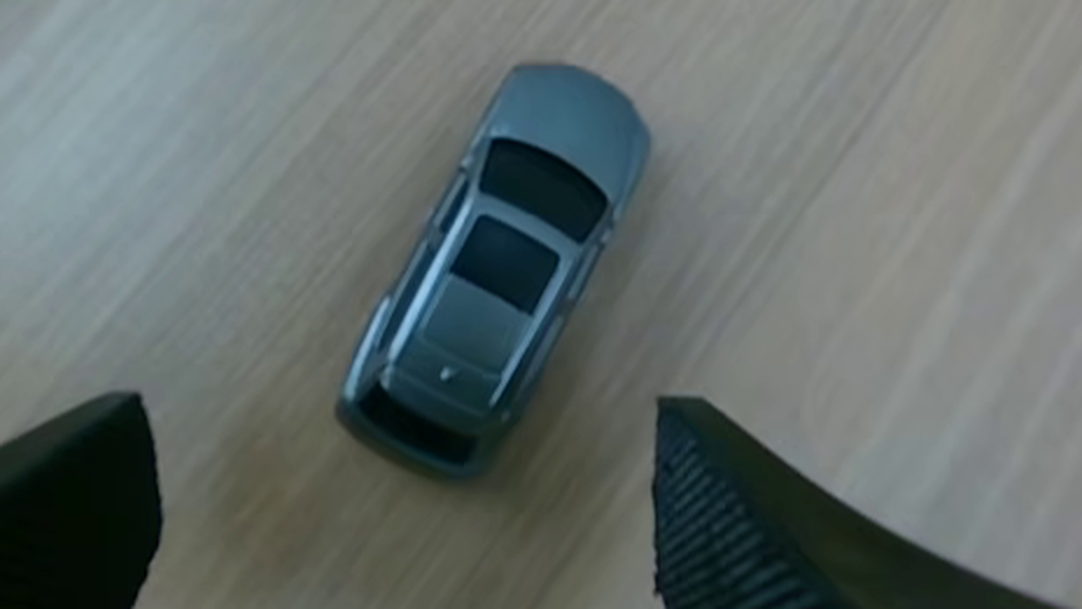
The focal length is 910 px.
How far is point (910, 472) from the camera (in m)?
0.148
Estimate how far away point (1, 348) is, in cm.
14.1
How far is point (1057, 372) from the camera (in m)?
0.153
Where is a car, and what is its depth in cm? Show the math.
Location: (458, 341)
Opposite edges: (399, 458), (593, 75)
Size in pixels = sqrt((593 - 399)**2 + (458 - 75)**2) = 429 px
Physical size ~ 6.5 cm
Depth = focal length * physical size / size in pixels = 910 * 6.5 / 429 = 13.8 cm
